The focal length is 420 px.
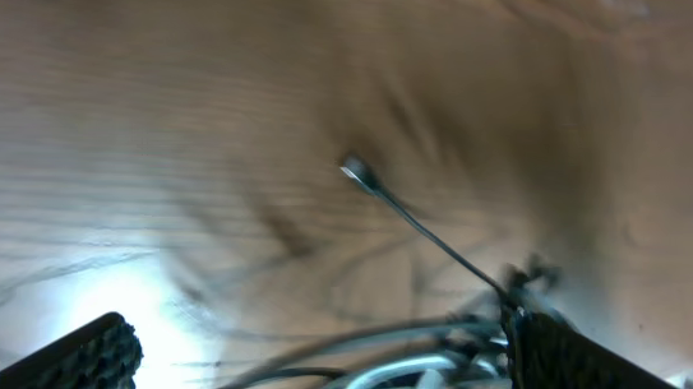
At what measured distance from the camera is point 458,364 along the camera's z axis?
39.1 centimetres

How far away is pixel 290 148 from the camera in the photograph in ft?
0.866

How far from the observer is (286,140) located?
0.262 metres

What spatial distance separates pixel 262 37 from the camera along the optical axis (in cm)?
24.1

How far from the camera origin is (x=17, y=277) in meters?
0.202

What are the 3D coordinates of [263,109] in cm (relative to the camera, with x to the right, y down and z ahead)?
(-5.1, -5.2, 25.0)

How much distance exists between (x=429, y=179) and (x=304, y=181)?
0.108 meters

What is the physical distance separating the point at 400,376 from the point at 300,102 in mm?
245

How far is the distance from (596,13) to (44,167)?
45.7 centimetres

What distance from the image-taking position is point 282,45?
248 millimetres

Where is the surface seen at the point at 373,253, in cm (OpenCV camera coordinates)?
(2.0, 4.4, 31.5)

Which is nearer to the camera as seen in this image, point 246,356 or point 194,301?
point 194,301

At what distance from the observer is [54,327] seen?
0.216 meters

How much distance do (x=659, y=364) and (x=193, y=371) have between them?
68.3 cm

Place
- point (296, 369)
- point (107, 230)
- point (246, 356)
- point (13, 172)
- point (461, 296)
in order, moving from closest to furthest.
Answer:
point (13, 172), point (107, 230), point (246, 356), point (296, 369), point (461, 296)

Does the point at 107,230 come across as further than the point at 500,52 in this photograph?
No

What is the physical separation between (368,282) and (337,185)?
83mm

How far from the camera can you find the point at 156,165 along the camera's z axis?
0.225 meters

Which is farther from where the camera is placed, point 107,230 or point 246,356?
point 246,356

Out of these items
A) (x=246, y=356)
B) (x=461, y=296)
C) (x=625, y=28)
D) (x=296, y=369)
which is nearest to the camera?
(x=246, y=356)

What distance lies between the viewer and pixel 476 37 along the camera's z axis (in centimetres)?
32.3

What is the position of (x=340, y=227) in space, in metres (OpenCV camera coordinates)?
(-0.005, 0.023, 0.296)

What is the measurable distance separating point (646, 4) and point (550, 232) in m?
0.251
